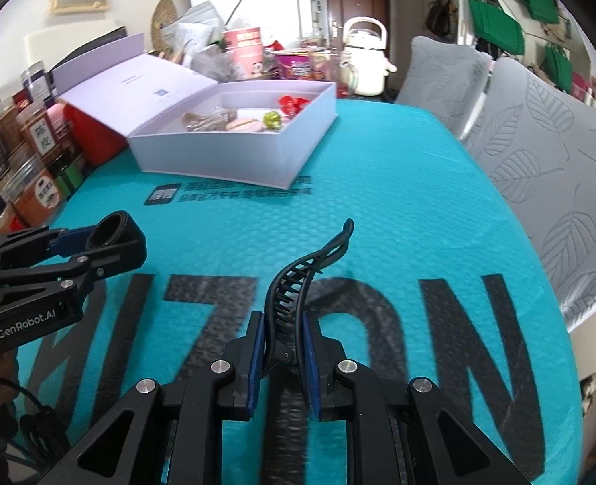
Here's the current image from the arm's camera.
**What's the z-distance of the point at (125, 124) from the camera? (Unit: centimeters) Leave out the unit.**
25.3

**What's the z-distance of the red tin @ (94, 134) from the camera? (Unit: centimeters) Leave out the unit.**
29.9

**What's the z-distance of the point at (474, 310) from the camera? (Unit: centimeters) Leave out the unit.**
14.1

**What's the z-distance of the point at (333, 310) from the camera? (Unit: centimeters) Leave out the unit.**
15.1

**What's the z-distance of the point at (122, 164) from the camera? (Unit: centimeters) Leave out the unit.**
32.0

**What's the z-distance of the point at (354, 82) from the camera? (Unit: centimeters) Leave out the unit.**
40.0

